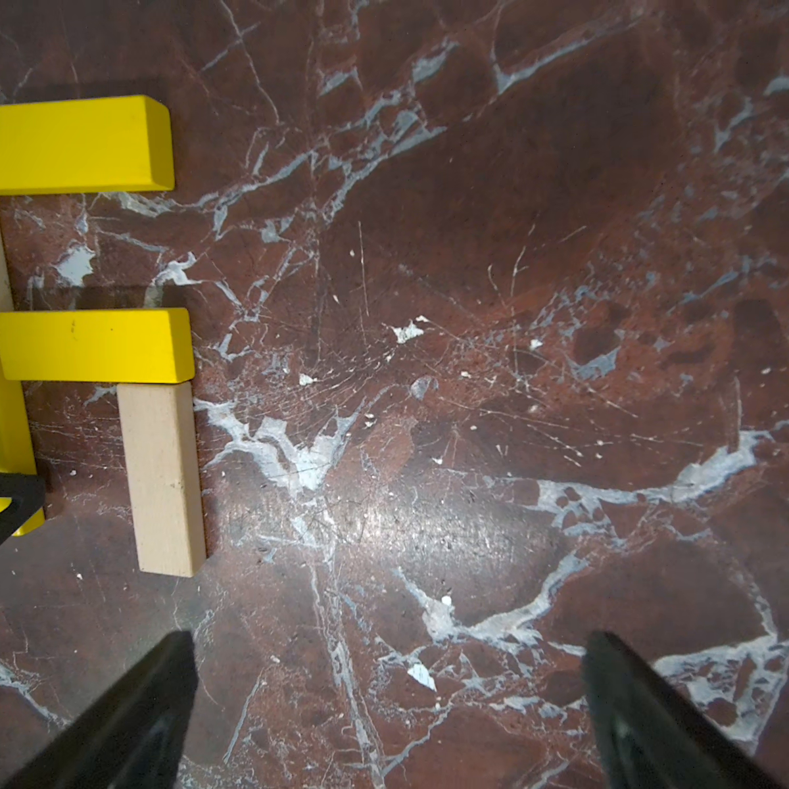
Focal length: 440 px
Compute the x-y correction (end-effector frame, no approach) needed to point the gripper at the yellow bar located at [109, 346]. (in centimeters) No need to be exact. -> 13 cm left / 2 cm up
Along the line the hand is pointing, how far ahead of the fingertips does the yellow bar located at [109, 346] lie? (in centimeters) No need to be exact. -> approx. 12 cm
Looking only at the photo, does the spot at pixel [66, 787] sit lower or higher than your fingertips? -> lower
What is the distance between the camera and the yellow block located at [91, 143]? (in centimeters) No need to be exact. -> approx. 18 cm
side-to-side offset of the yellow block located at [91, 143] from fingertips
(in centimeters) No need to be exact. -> 12 cm left
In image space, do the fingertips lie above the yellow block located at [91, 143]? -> no
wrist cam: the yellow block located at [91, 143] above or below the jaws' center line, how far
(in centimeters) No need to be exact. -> 9 cm up
